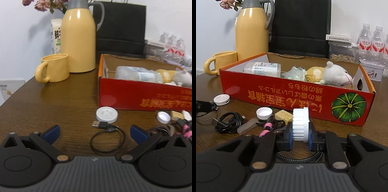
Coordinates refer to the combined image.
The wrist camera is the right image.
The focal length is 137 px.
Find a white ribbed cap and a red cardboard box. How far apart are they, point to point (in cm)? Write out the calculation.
White ribbed cap: pixel (300, 124), depth: about 12.1 cm
Red cardboard box: pixel (296, 96), depth: about 24.1 cm
Offset across the image: about 2.3 cm
Depth offset = 24.1 - 12.1 = 12.0 cm
Total distance = sqrt(offset across the image^2 + depth offset^2) = sqrt(2.3^2 + 12.0^2) = 12.2 cm
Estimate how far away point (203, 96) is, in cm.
30.4
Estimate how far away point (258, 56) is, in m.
0.425
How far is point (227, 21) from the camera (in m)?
0.749
